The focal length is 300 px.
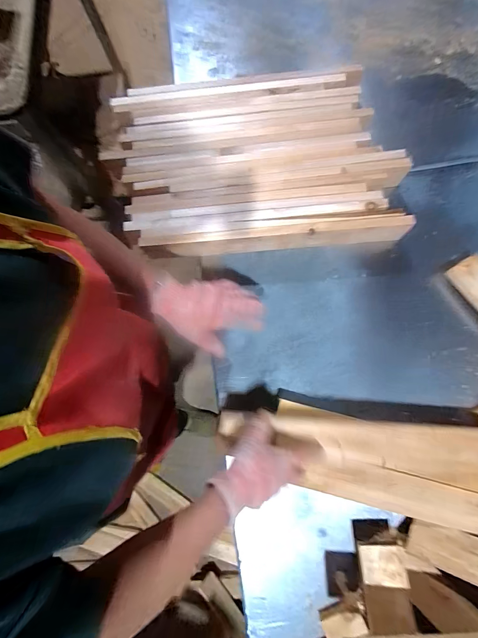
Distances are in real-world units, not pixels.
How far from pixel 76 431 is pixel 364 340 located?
0.54 meters

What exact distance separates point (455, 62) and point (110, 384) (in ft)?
3.38

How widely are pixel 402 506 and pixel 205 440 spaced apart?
0.93 meters

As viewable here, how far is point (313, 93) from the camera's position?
644 millimetres

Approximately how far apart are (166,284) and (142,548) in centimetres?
34.2

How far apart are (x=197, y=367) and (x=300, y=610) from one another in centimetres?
93.8

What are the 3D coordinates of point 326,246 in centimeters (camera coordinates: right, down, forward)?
(18.8, -15.7, 63.9)

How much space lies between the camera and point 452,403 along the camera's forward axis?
1.877 feet

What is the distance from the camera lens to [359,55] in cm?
72.8

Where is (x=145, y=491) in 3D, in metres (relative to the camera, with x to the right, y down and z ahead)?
(-0.414, 0.763, 1.317)

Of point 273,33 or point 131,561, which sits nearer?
point 131,561

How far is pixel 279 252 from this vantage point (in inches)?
25.36

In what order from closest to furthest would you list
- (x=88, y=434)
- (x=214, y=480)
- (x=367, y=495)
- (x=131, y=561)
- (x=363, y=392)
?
(x=88, y=434) → (x=131, y=561) → (x=214, y=480) → (x=367, y=495) → (x=363, y=392)

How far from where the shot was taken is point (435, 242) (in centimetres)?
63.7

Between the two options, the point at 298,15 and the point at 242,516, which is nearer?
the point at 242,516

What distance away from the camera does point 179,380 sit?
1.34 m

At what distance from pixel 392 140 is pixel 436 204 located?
0.19 m

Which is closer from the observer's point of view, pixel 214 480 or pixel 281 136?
pixel 214 480

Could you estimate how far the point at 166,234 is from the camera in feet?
1.93

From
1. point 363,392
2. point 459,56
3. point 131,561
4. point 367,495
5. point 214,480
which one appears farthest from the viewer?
point 459,56

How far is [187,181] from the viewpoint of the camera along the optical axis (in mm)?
611

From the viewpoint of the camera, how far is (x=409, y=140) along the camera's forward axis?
0.69m

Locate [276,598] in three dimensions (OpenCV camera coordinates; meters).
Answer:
(0.068, 0.513, 0.551)
